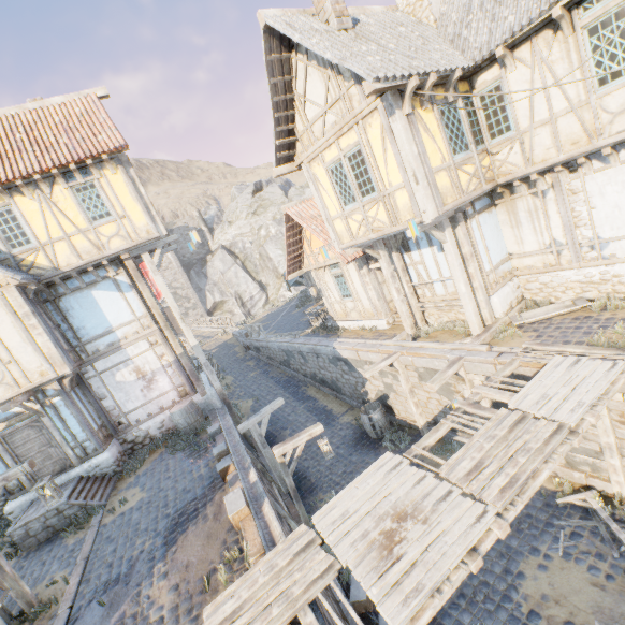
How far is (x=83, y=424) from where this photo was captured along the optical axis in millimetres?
11800

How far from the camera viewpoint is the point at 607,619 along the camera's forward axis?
5773 millimetres

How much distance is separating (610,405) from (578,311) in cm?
331

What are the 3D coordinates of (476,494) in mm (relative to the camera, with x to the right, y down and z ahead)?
(2537, 2812, 5159)

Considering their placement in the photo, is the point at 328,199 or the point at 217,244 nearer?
the point at 328,199

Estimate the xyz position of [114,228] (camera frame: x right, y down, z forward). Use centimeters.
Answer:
(-683, -291, 1222)

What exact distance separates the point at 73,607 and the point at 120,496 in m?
3.76

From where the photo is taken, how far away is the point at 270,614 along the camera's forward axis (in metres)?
4.81

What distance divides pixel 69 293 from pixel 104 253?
6.32ft

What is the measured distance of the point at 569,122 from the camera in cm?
786

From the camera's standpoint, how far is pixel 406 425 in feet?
43.2

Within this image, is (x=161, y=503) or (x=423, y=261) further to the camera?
(x=423, y=261)

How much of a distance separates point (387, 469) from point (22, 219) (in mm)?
13094

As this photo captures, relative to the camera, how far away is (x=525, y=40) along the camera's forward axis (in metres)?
7.85

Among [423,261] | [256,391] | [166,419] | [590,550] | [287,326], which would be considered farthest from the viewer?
[287,326]

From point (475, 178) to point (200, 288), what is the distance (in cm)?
4491

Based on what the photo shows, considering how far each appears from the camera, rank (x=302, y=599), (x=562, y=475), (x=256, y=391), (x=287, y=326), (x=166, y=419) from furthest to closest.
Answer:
1. (x=287, y=326)
2. (x=256, y=391)
3. (x=166, y=419)
4. (x=562, y=475)
5. (x=302, y=599)

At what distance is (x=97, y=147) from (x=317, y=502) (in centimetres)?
1394

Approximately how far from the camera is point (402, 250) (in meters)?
12.3

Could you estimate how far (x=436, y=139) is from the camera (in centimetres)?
844

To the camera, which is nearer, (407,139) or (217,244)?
(407,139)

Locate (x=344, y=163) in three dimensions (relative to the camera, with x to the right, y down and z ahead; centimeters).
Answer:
(90, -415, 967)

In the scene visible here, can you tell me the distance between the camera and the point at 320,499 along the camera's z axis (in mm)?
11530
